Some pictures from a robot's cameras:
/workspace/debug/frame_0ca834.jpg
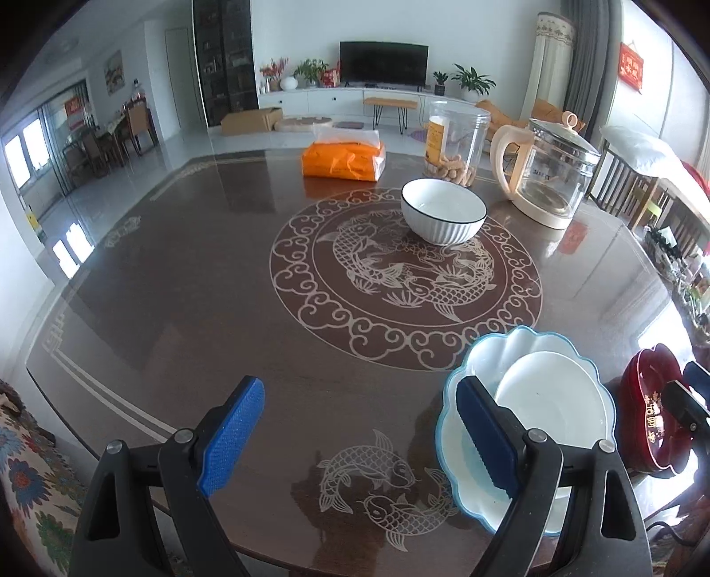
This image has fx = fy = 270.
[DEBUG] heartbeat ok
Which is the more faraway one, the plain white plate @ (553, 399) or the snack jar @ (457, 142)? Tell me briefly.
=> That would be the snack jar.
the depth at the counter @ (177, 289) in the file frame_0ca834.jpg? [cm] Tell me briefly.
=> The counter @ (177, 289) in the file frame_0ca834.jpg sits about 30 cm away.
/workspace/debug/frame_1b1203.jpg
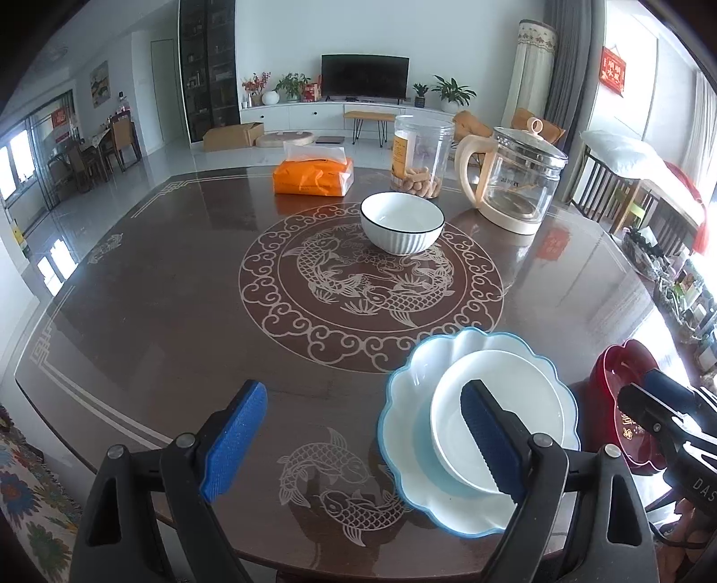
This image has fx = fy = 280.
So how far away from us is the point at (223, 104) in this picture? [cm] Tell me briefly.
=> 218 cm or so.
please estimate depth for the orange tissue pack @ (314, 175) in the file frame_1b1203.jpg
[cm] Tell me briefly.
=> I'd estimate 46 cm.
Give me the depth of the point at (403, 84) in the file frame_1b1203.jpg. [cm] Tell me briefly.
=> About 204 cm.
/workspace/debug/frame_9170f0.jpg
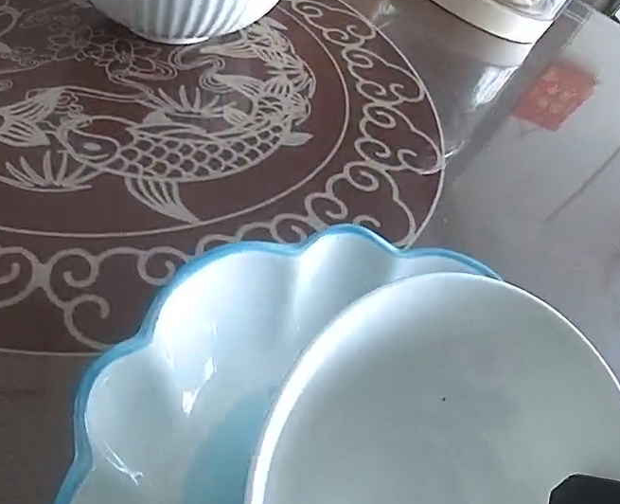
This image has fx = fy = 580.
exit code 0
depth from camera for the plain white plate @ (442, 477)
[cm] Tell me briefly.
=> It's 15 cm away.
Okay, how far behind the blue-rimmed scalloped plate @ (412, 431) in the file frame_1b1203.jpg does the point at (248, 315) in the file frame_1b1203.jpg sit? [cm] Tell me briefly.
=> The point at (248, 315) in the file frame_1b1203.jpg is farther by 11 cm.
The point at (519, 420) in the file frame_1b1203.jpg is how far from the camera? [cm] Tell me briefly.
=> It's about 8 cm away.
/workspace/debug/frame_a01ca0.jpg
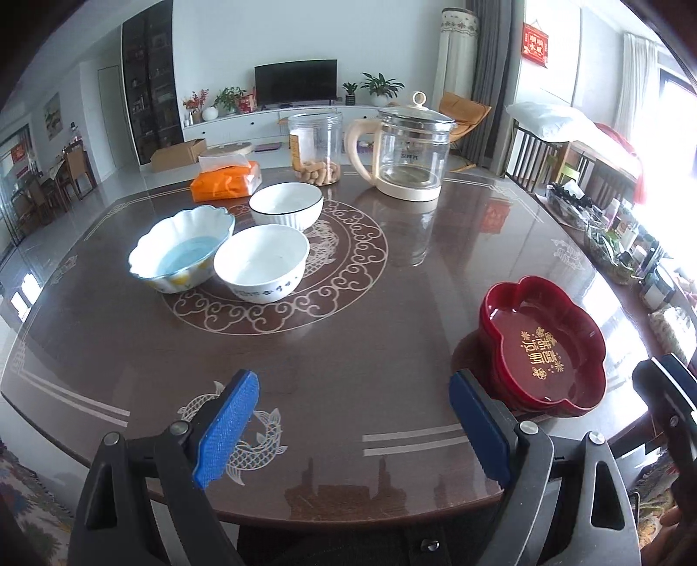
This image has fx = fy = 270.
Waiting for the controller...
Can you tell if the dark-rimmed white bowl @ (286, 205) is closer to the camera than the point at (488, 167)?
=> Yes.
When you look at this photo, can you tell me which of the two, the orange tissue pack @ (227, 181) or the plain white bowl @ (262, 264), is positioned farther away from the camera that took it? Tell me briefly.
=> The orange tissue pack is farther.
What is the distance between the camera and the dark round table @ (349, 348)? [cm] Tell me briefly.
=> About 28 cm.
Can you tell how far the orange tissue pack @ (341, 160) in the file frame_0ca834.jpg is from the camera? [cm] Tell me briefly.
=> Its depth is about 44 cm.
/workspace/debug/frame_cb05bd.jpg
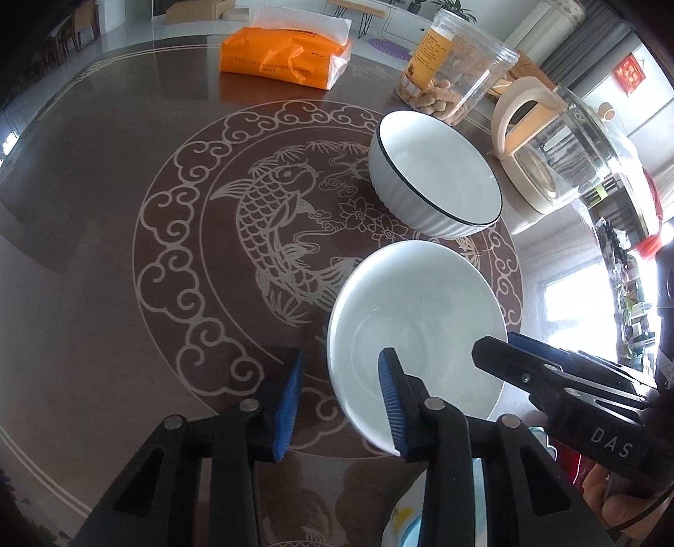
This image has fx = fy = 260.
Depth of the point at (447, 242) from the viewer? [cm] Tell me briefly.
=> Estimated at 22 cm.
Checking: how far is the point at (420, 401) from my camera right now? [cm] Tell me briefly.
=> Close to 8 cm.
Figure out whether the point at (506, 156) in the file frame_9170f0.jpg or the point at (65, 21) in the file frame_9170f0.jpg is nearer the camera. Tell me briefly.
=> I'd say the point at (65, 21) in the file frame_9170f0.jpg.
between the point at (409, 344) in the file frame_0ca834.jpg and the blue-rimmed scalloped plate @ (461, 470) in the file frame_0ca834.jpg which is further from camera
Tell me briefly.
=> The point at (409, 344) in the file frame_0ca834.jpg is the farther one.
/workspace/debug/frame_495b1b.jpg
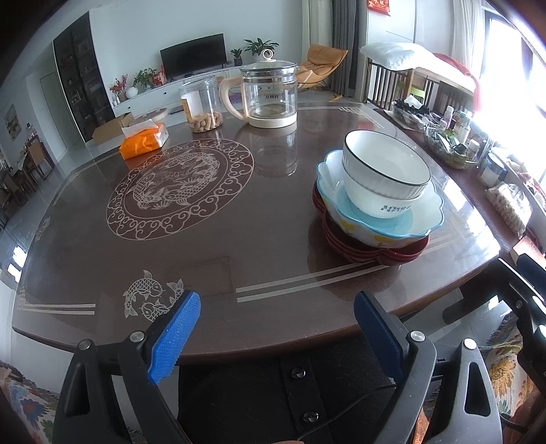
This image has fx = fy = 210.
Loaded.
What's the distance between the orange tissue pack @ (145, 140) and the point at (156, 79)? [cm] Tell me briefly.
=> 260 cm or so.
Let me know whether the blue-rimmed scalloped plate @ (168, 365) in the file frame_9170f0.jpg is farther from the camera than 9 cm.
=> Yes.
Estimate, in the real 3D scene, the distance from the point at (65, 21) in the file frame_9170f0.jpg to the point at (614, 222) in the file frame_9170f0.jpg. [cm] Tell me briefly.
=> Straight line: 34 cm.
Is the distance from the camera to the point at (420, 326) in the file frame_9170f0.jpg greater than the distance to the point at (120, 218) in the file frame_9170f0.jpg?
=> No.
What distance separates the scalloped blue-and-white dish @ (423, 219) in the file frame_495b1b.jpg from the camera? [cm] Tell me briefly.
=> Estimated at 22 cm.
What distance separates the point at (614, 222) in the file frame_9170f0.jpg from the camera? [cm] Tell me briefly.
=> Depth: 34 cm.
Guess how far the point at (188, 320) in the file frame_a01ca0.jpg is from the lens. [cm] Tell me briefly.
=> About 29 cm from the camera.
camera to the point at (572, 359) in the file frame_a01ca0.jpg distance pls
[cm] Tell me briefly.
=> That's 24 cm.
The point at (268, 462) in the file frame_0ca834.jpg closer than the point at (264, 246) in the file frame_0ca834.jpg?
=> Yes.
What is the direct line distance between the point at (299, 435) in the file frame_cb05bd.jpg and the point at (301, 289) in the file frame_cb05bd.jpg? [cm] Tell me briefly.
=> Around 9 cm.
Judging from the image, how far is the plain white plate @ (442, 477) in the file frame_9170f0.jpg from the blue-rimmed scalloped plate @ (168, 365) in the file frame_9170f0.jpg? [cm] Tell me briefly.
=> 8 cm or so.
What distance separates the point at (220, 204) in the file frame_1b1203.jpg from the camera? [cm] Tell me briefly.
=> Its depth is about 47 cm.
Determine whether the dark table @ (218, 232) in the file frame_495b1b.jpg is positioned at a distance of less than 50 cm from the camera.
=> Yes.
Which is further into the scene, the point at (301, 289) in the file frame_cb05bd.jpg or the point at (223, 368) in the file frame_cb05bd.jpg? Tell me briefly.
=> I think the point at (301, 289) in the file frame_cb05bd.jpg.
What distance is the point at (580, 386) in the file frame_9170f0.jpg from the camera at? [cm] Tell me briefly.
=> Looks like 14 cm.
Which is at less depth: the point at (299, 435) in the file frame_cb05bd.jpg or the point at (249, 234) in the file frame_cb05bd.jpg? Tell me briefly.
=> That would be the point at (299, 435) in the file frame_cb05bd.jpg.
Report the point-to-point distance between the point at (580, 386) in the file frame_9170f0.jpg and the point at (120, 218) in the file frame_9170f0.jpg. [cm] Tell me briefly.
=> About 17 cm, straight-line.
